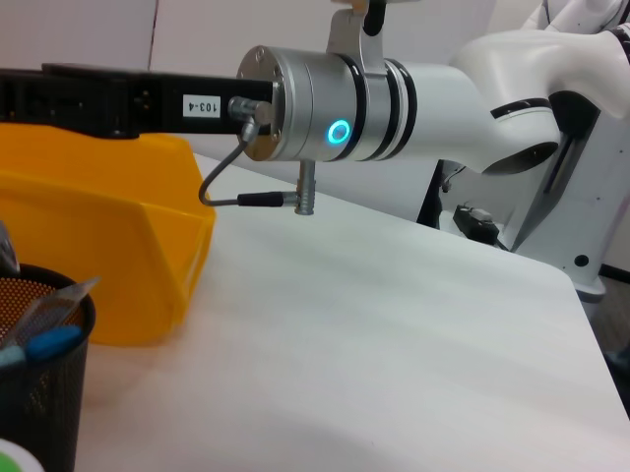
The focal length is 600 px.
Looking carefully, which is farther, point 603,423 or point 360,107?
point 603,423

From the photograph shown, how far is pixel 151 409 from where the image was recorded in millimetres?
385

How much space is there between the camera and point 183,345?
0.451m

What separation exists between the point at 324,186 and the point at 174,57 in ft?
0.849

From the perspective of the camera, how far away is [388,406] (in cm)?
44.3

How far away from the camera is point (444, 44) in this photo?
2.406ft

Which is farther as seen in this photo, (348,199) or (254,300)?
(348,199)

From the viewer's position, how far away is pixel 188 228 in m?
0.509

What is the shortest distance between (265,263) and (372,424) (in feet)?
0.726

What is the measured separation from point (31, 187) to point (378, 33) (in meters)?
0.221

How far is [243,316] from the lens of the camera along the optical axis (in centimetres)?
50.4

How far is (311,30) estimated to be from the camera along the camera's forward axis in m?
0.750

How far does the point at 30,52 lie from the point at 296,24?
0.354 metres

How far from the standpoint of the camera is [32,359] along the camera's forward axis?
0.832 feet

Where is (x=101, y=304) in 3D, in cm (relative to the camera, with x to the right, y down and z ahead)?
(-13.9, 4.4, 40.6)

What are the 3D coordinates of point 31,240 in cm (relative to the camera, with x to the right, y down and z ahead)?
(-17.5, 0.1, 38.2)

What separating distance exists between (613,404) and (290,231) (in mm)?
355

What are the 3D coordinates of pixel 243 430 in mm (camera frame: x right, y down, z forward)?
(-42, 124, 388)

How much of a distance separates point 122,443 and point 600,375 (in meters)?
0.430

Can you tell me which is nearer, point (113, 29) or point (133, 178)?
point (133, 178)

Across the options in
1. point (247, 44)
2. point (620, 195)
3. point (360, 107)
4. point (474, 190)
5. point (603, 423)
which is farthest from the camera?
point (474, 190)

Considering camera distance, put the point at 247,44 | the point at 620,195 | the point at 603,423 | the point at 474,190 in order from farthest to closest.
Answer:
the point at 474,190 > the point at 620,195 > the point at 247,44 > the point at 603,423

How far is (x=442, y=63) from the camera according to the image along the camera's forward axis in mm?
745
